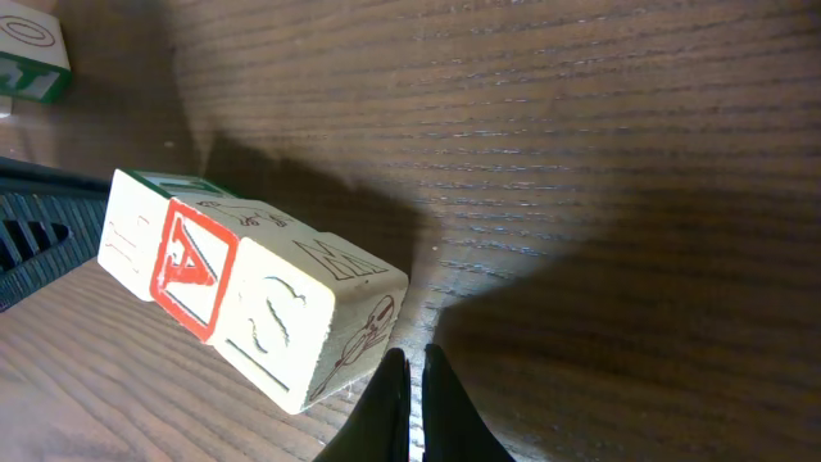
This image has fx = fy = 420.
lateral correction for the block at pixel (x=35, y=69) (centimeters): left: 16.8
required vertical end effector shift to the block at pixel (x=35, y=69), wrist frame (centimeters): up: 5.9
